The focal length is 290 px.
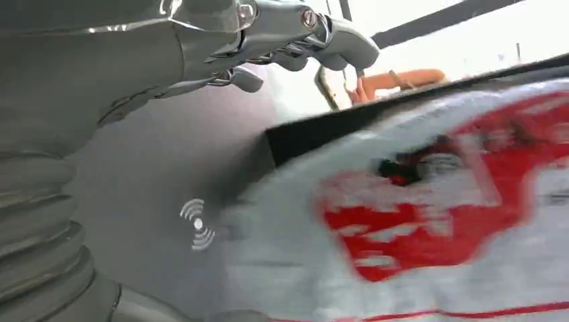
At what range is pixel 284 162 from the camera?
0.453m

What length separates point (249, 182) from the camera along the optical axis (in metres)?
0.403

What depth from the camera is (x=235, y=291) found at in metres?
0.347

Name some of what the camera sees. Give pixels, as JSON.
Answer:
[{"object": "parcel", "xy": [429, 222]}]
